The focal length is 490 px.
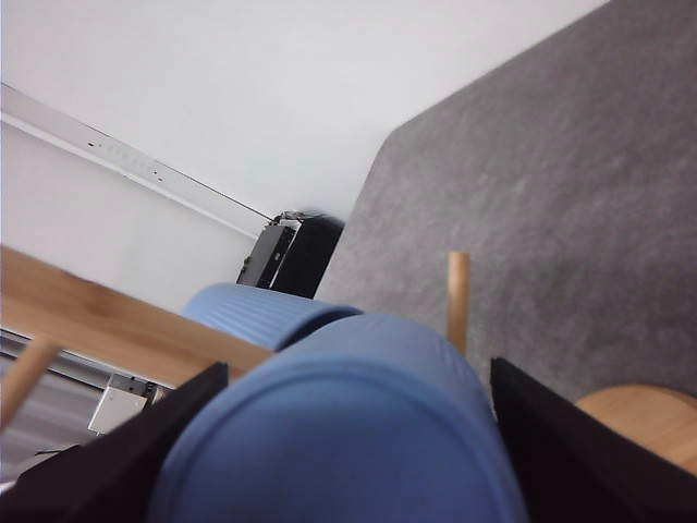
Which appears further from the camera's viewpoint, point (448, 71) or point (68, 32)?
point (68, 32)

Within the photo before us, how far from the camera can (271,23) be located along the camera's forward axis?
0.846 metres

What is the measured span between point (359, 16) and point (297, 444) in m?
0.765

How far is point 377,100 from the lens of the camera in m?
0.916

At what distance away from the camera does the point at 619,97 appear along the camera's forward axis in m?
0.444

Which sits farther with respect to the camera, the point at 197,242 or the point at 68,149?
the point at 197,242

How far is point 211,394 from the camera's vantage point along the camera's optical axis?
107 millimetres

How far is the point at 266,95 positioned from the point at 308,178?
1.192 feet

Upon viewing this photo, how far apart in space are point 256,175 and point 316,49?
2.530 feet

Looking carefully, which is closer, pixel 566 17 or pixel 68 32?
pixel 566 17

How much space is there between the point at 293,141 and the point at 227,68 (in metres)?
0.244

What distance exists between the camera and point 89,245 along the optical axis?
205.8 centimetres

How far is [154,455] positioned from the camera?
0.085 meters

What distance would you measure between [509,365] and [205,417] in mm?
74

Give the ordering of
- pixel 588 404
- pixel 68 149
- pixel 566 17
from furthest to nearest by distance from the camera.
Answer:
pixel 68 149 > pixel 566 17 > pixel 588 404

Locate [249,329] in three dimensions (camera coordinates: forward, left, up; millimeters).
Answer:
(229, 50, -32)

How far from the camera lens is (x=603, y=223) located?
39.2 centimetres

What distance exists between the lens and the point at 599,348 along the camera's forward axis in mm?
346

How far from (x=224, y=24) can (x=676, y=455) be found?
931 mm

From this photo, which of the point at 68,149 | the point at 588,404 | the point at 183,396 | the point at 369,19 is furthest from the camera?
the point at 68,149

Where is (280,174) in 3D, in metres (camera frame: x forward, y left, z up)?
(1.481, 0.233, 0.257)

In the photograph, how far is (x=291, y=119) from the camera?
113.4 cm

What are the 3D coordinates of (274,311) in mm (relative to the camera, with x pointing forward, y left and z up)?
(244, 41, -25)
